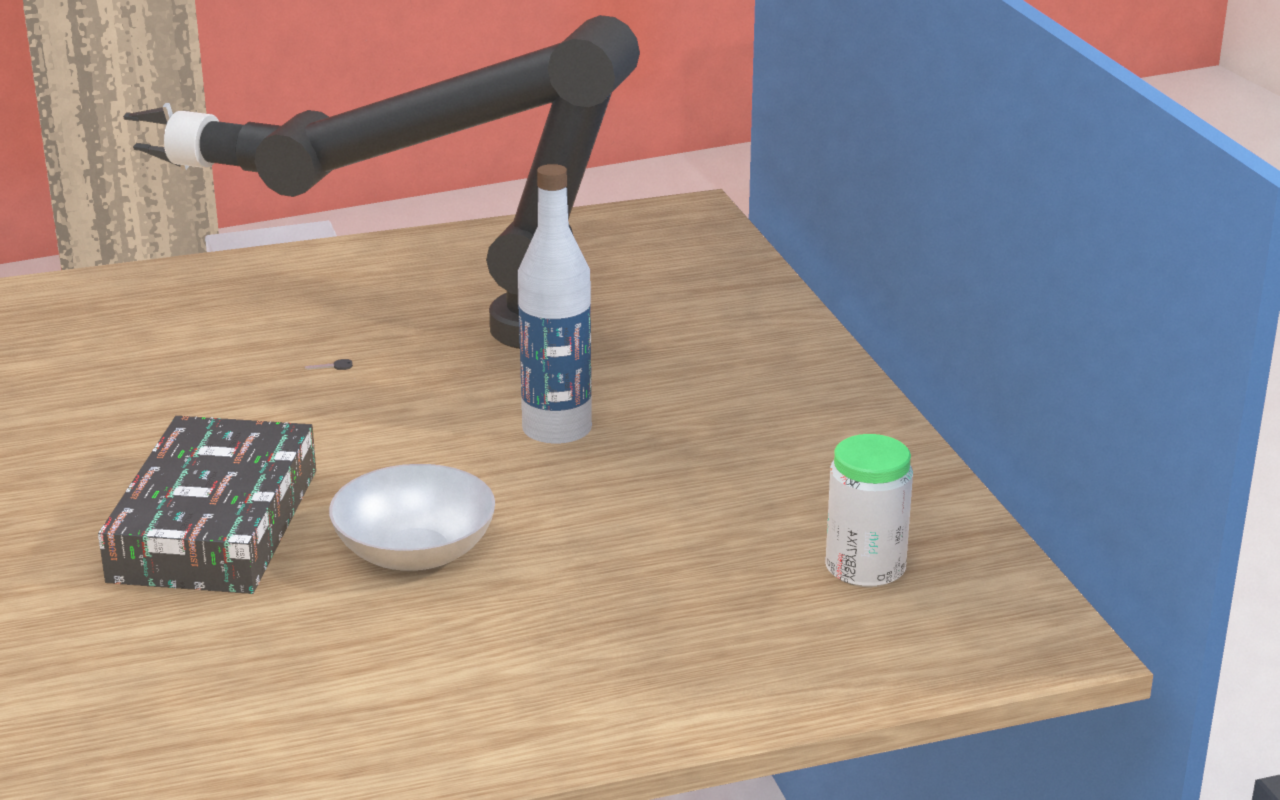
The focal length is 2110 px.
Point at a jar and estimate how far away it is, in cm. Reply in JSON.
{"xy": [869, 510], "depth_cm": 198.1}
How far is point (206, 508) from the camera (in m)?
2.044
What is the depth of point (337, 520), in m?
2.065
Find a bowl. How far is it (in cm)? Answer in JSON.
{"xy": [412, 515], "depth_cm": 212.6}
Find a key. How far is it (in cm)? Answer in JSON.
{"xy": [336, 365], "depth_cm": 242.2}
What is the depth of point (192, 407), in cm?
234.0
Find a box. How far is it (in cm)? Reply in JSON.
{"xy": [209, 505], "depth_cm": 204.9}
